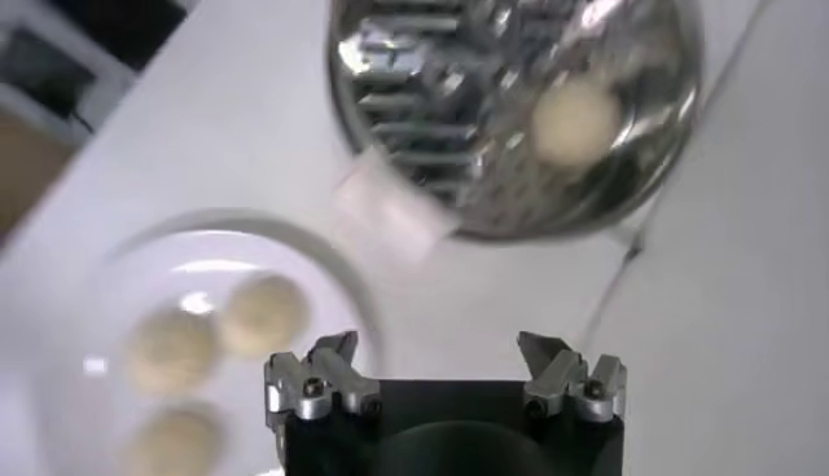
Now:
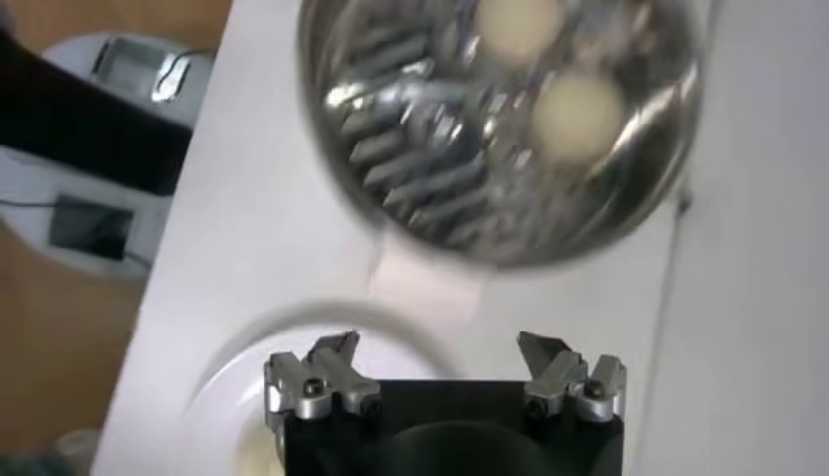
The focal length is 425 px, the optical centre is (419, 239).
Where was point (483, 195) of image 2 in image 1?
[468, 161]
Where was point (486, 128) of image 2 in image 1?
[491, 100]
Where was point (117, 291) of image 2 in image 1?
[48, 153]
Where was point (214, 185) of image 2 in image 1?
[202, 63]
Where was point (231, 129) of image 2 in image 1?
[239, 15]
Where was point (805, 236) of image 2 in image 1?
[721, 312]
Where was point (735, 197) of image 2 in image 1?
[678, 258]
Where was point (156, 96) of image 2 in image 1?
out of view
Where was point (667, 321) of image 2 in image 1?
[584, 347]
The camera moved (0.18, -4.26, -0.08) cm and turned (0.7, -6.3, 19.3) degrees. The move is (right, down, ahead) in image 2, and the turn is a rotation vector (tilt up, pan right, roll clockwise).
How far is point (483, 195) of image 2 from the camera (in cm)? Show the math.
Match in image 1: (468, 161)
Lens distortion: small
Without the rotation = (468, 161) rotated by (-0.7, 6.3, -19.3) degrees = (487, 145)
Parallax in y = 145 - 195 = -50 px
Pixels from centre = 145 - 239 = -94 px
Depth = (focal length × move down - pixels from centre × move ahead) / parallax = (425 × (-4.26) - (-94) × (-0.08)) / (-50) = (-1810.5 - 7.52) / (-50) = -1818.02 / (-50) = 36.4 cm
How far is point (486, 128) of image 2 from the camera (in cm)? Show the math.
Match in image 1: (491, 100)
Lens distortion: small
Without the rotation = (491, 100) rotated by (-0.7, 6.3, -19.3) degrees = (488, 79)
Parallax in y = 79 - 128 = -49 px
Pixels from centre = 79 - 239 = -160 px
Depth = (focal length × move down - pixels from centre × move ahead) / parallax = (425 × (-4.26) - (-160) × (-0.08)) / (-49) = (-1810.5 - 12.8) / (-49) = -1823.3 / (-49) = 37.2 cm
